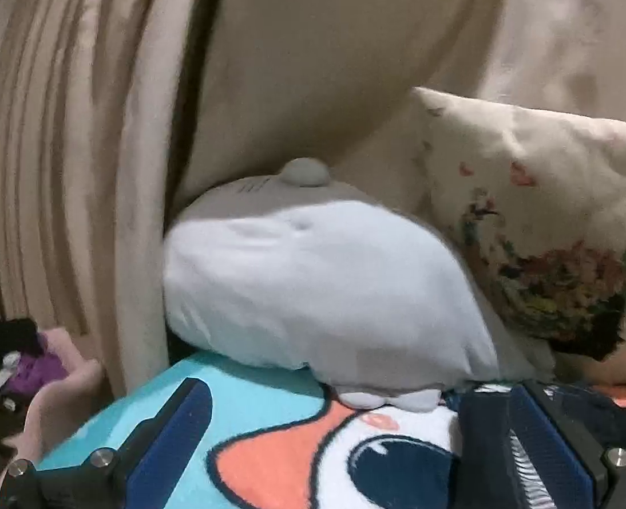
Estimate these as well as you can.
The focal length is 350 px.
**Question:** Can you tell how much farther the camera is from the pale blue plush cushion at (319, 294) than from the pants at (502, 477)? Reply in plain English.
**Answer:** The range offset of the pale blue plush cushion at (319, 294) beyond the pants at (502, 477) is 13.9 cm.

**Question:** Say whether the surface at (163, 165) sits closer to the lens than the surface at (493, 484) does.
**Answer:** no

**Question:** Report the depth value at the floral pillow at (565, 248). Reply in plain English.
**Answer:** Measured from the camera, the floral pillow at (565, 248) is 25.7 cm away.

**Question:** Check which of the blanket at (273, 471) and the surface at (204, 506) is farther from the camera. Reply in plain English.
**Answer:** Looking at the blanket at (273, 471) and the surface at (204, 506), the one further back is the blanket at (273, 471).

